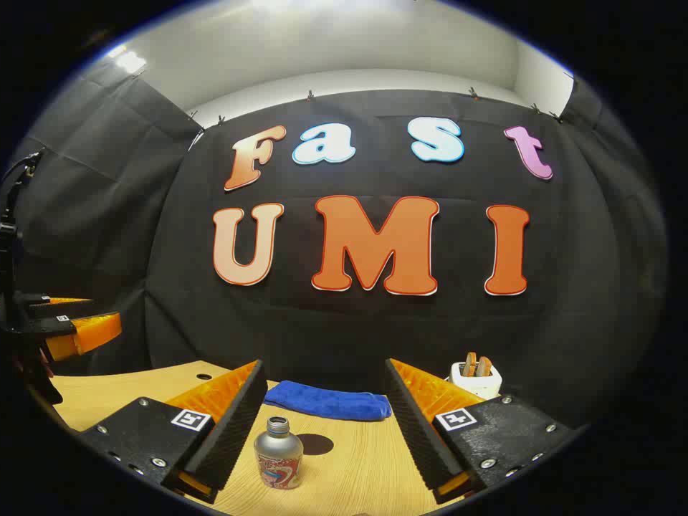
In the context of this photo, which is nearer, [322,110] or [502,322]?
[502,322]

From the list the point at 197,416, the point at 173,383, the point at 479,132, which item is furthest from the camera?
the point at 479,132

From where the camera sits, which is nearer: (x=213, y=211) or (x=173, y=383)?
(x=173, y=383)

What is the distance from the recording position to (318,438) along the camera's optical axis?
335 millimetres

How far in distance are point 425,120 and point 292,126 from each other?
484mm

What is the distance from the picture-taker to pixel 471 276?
525 millimetres

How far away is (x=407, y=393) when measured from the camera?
9.8 cm

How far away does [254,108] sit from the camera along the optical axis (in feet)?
2.645

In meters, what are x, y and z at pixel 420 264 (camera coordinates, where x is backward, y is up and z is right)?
(-0.540, -0.016, 0.187)

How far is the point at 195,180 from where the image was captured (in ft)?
2.322

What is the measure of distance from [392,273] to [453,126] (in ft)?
2.069

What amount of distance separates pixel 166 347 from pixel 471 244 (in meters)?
1.058

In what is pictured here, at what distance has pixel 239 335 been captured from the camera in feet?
1.948

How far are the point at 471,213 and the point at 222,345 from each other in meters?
0.856

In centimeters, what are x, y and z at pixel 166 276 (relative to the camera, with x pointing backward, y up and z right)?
(-62.8, -6.9, -61.8)

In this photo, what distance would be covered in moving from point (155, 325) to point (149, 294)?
0.130 meters

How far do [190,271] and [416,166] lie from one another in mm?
805

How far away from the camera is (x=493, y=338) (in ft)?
1.624

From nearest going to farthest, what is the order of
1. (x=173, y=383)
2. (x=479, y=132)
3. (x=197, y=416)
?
(x=197, y=416) < (x=173, y=383) < (x=479, y=132)

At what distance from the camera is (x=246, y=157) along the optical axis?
0.704 meters

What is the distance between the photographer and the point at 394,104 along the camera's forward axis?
2.230 ft

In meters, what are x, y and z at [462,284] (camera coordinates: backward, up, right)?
(-0.524, -0.072, 0.302)
